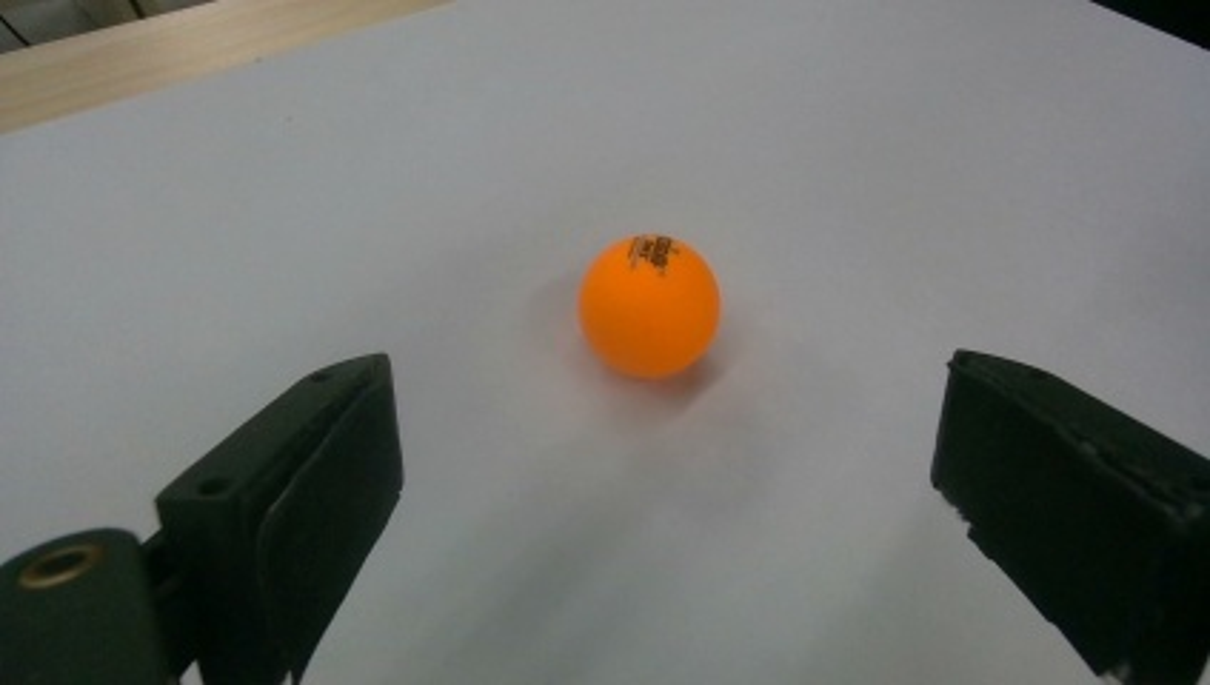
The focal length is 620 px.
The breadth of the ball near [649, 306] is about 1.5 in.
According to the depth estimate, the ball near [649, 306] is 6.2 in from the camera.
